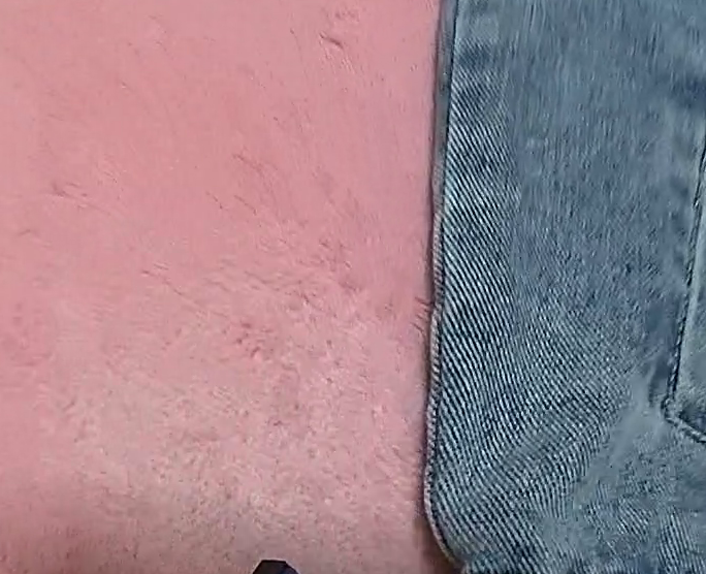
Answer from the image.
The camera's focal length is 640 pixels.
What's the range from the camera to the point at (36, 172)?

The depth is 14.4 cm.

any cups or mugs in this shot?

No, there are no cups or mugs in view.

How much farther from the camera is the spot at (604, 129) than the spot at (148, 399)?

by 2.9 cm

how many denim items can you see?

One.

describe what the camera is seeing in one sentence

A piece of blue denim clothing lies along the right side on a fuzzy pink surface, with a small dark tip poking in at the bottom edge.

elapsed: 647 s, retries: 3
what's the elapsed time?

647 s

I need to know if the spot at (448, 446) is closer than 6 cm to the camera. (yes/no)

no

